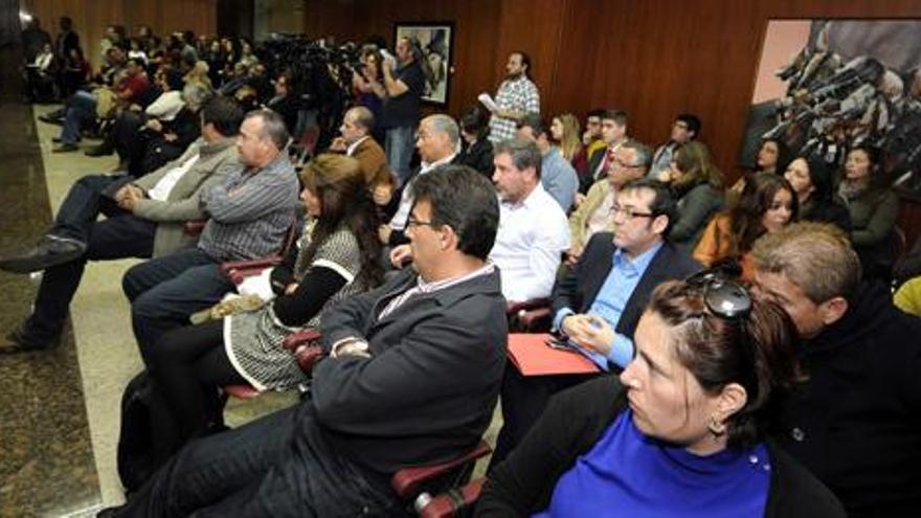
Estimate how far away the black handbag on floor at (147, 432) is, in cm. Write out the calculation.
Edge pixels: (142, 371), (135, 491)
True size ~ 38.0 cm
Size in pixels = sqrt((142 - 135)**2 + (491 - 371)**2) = 120 px
Focal length ~ 640 px
Depth = focal length * true size / size in pixels = 640 * 38.0 / 120 = 202.7 cm
